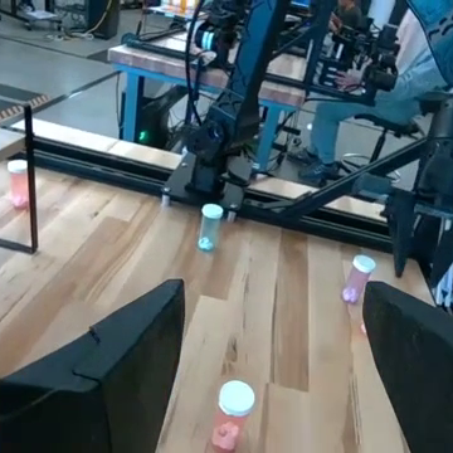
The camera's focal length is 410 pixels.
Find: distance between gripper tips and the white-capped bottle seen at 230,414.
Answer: 8.8 in
